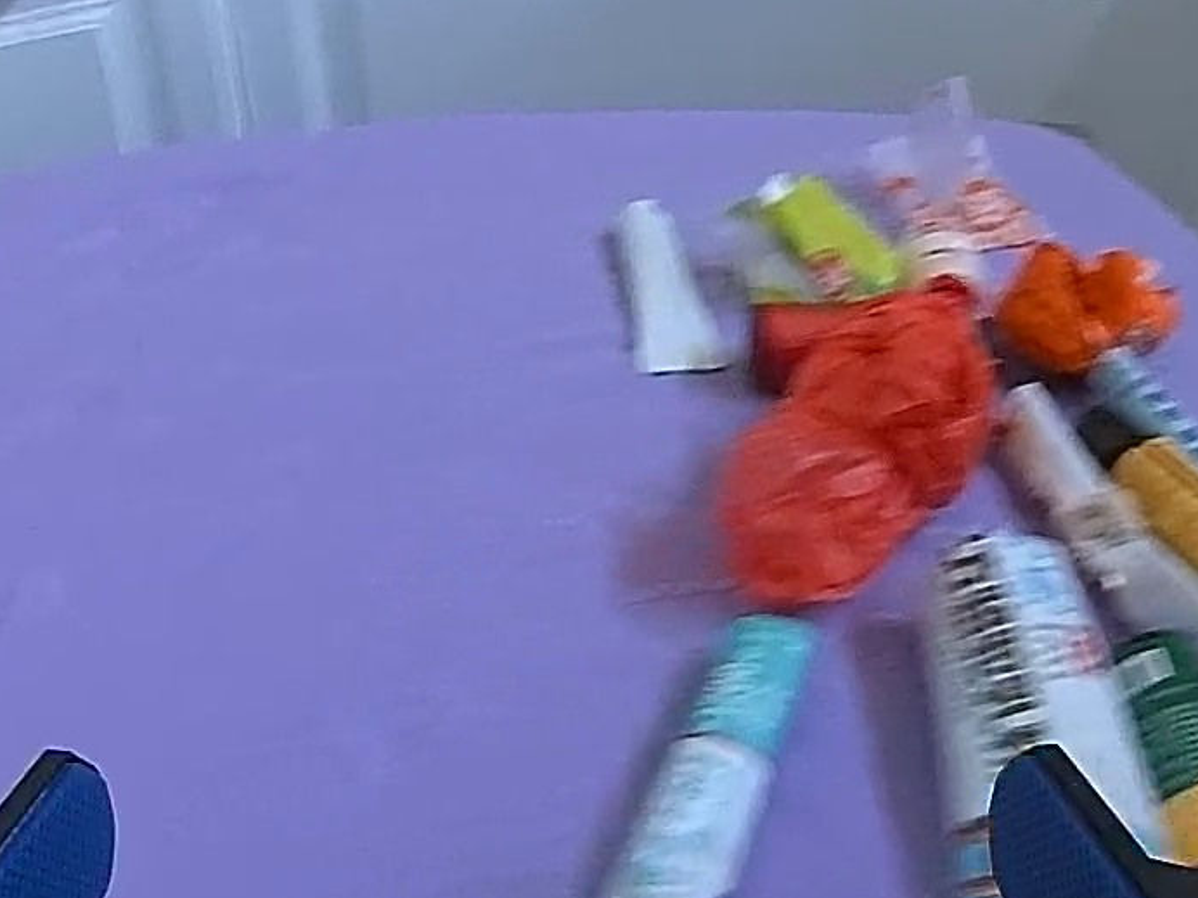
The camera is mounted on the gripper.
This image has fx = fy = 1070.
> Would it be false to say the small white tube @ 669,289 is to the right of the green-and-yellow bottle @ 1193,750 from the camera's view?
yes
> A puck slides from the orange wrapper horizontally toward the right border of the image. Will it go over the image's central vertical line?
no
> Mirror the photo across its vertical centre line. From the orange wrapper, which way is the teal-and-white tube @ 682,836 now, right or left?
right
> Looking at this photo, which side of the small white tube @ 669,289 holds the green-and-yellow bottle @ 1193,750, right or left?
right
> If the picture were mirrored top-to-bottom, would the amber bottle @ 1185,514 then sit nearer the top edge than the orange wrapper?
yes
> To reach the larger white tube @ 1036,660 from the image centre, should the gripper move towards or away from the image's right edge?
towards
